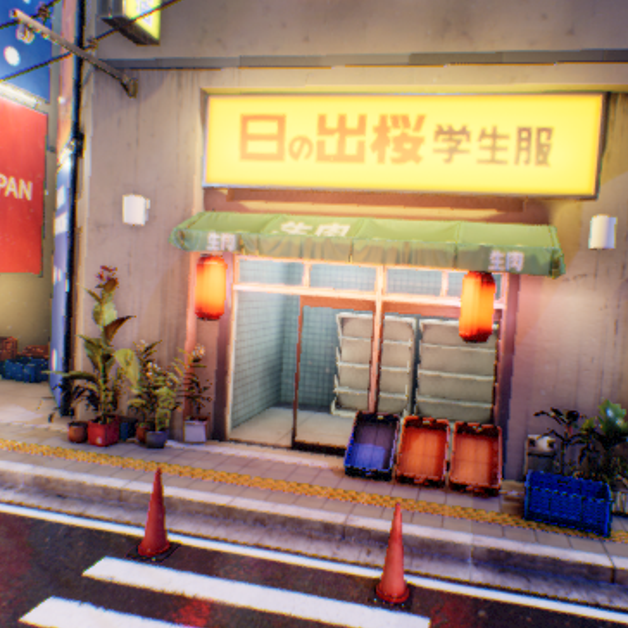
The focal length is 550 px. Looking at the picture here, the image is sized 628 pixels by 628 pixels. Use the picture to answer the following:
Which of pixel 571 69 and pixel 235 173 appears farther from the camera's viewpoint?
pixel 235 173

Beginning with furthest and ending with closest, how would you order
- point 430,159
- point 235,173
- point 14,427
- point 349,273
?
point 349,273 → point 14,427 → point 235,173 → point 430,159

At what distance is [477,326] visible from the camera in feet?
23.9

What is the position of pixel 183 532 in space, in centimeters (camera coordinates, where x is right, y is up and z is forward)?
(-140, -239, 619)

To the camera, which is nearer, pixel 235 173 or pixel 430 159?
pixel 430 159

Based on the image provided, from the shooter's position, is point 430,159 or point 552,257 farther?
point 430,159

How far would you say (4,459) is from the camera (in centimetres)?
763

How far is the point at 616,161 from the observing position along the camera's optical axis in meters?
7.05

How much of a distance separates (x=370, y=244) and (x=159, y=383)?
11.9 feet

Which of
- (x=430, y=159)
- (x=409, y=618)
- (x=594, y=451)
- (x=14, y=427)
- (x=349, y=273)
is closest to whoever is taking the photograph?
(x=409, y=618)

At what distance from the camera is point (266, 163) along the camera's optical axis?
8.28 metres

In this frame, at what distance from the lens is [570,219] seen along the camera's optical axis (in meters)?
7.25

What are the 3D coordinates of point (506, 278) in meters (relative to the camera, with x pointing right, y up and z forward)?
(2.73, 0.50, 7.58)

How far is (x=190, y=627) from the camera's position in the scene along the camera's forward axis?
4555 millimetres

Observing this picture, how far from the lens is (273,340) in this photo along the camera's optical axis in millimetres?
11163

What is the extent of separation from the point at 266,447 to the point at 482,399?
4.42 m

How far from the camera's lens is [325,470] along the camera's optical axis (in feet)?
25.3

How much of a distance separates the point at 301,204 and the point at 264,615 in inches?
218

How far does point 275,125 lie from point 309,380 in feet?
17.8

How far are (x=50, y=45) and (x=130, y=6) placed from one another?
9303 millimetres

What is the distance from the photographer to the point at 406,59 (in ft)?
24.7

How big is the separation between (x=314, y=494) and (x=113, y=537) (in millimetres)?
2275

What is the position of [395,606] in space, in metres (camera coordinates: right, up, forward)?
(0.75, -2.60, 4.90)
